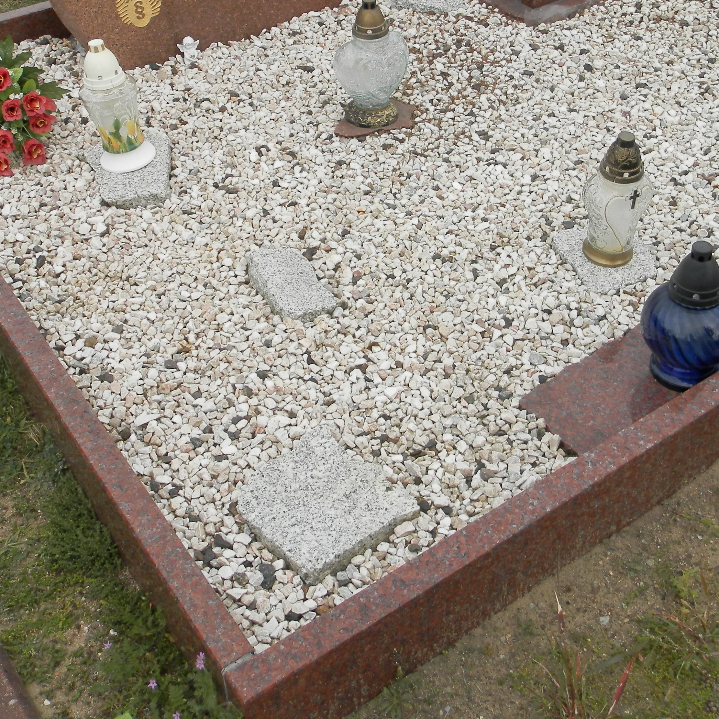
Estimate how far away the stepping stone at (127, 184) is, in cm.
214.2
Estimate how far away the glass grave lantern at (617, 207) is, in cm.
179.5
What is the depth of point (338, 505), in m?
1.452
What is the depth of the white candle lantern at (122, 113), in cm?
205.7
